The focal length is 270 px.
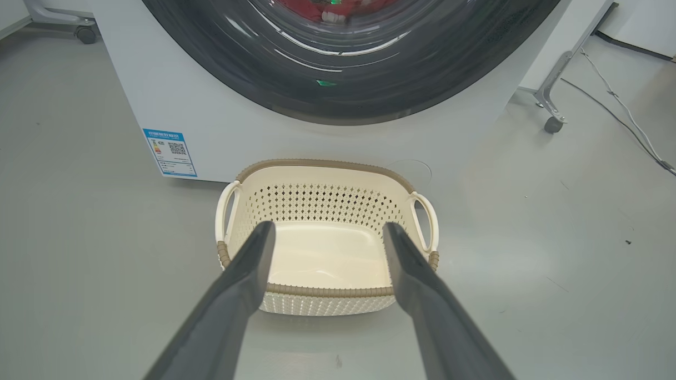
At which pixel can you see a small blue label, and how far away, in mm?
(170, 152), 462 mm

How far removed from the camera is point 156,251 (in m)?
0.433

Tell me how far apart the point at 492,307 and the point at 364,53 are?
17.77 inches

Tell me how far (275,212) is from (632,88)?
213.6cm

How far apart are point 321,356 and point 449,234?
1.104 feet

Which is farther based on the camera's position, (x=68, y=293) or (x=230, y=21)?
(x=68, y=293)

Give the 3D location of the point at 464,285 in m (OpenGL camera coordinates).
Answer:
(0.223, -0.169, -0.481)

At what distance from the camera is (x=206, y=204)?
509mm

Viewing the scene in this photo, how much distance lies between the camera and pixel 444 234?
21.66 inches

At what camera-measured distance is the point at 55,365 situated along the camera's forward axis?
312mm

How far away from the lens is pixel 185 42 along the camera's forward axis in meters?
0.295

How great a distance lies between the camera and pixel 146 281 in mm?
400

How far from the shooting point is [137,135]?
598 mm

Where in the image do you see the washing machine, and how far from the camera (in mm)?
(140,96), 380 mm

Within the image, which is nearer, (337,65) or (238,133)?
(337,65)

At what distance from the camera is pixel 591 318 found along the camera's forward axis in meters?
0.482

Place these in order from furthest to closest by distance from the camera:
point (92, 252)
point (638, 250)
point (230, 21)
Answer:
point (638, 250) → point (92, 252) → point (230, 21)

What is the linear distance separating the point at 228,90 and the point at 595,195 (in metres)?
0.950

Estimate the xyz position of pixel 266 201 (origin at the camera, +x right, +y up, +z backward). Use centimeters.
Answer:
(-11.8, -2.1, -45.3)
